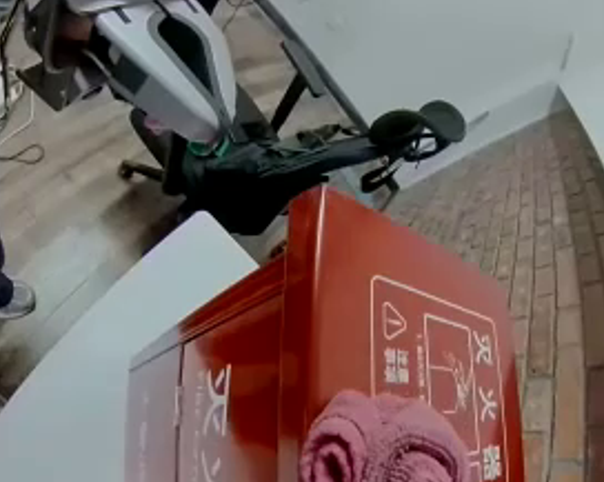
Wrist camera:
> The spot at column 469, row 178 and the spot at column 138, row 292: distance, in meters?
Roughly 1.734 m.
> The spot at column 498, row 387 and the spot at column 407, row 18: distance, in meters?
Roughly 2.644 m.
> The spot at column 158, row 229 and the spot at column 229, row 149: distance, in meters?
Roughly 0.504 m.
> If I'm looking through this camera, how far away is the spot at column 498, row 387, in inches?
7.4 in or so.
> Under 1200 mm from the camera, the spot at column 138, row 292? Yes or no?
yes
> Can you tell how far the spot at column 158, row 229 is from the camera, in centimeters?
The spot at column 158, row 229 sits about 150.4 cm away.
